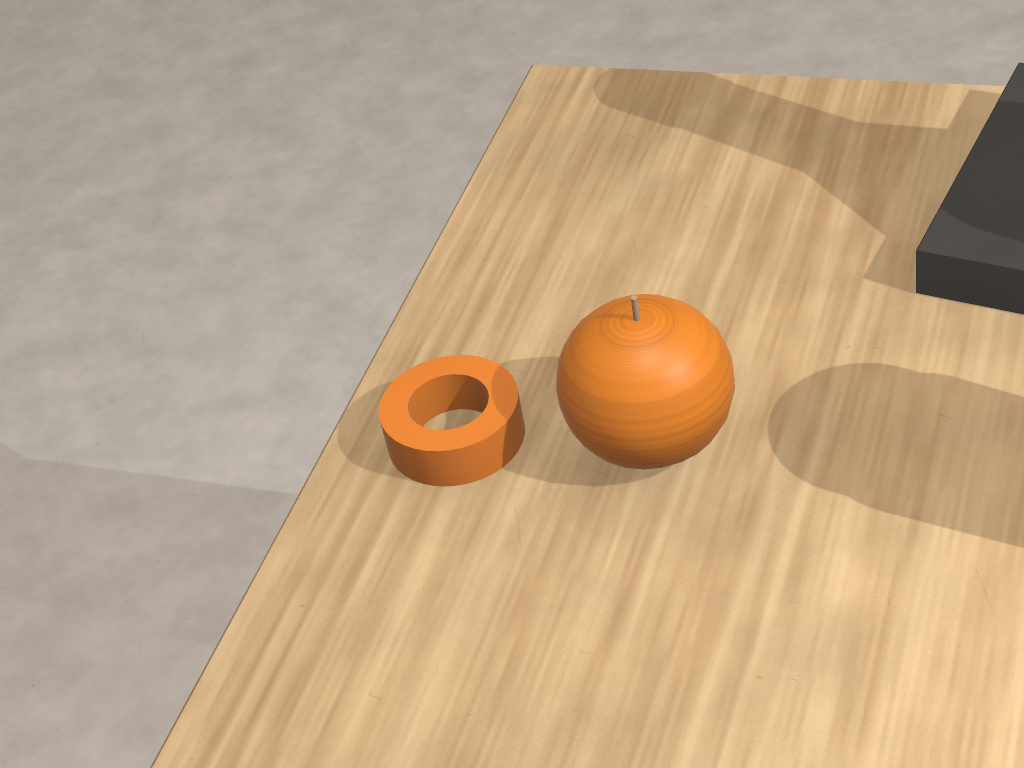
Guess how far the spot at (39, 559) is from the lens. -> 191 cm
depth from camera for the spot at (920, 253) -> 72 cm
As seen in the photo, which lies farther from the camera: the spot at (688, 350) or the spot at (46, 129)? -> The spot at (46, 129)
